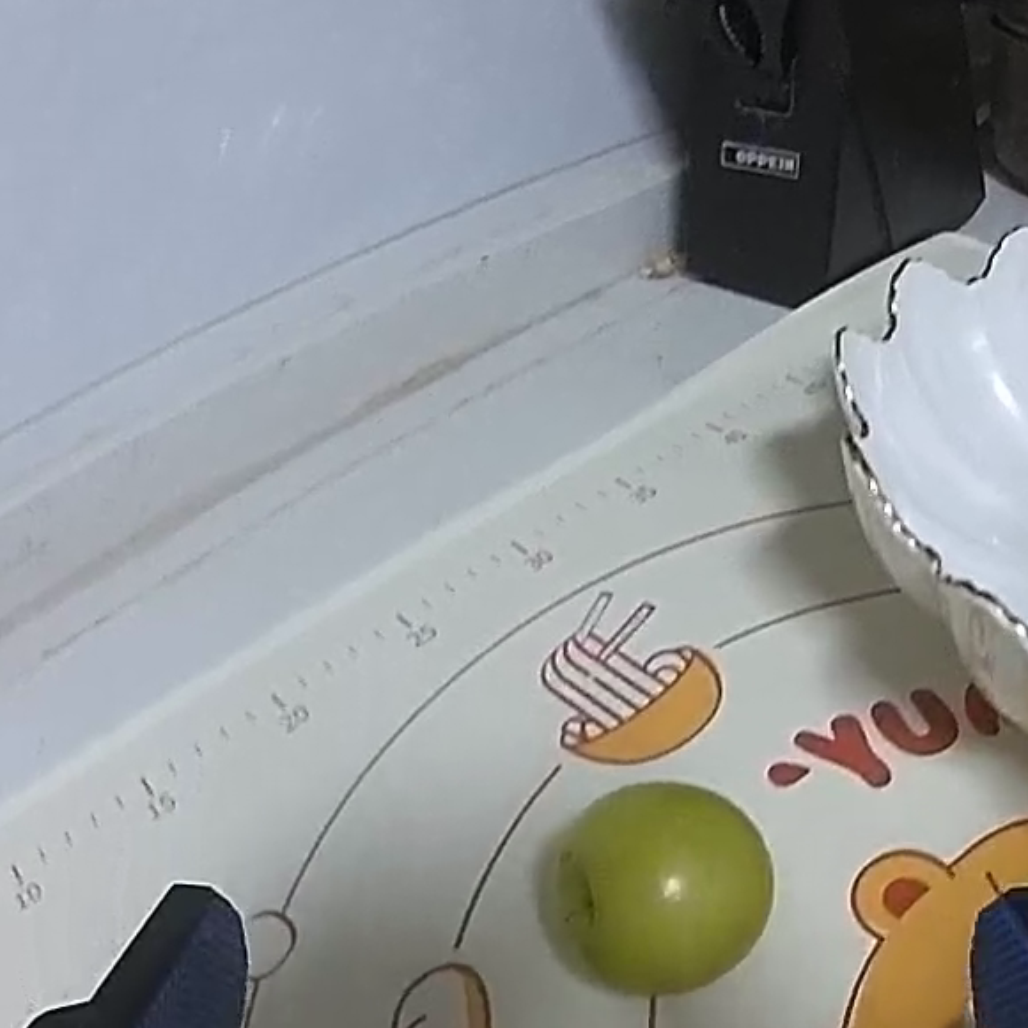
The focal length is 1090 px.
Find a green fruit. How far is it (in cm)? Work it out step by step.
Pixel: (665, 880)
Edge pixels: (583, 964), (739, 808)
Size in pixels = sqrt((739 - 583)^2 + (964 - 808)^2) = 221 px
True size ≈ 4.7 cm
Distance = focal length * true size / size in pixels = 1090 * 4.7 / 221 = 23.2 cm
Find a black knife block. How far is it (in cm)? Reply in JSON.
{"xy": [812, 176], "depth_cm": 45.1}
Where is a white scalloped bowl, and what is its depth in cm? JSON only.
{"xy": [1020, 399], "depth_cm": 37.2}
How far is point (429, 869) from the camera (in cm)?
27.8
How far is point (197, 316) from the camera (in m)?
0.39
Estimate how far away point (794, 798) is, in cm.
28.5
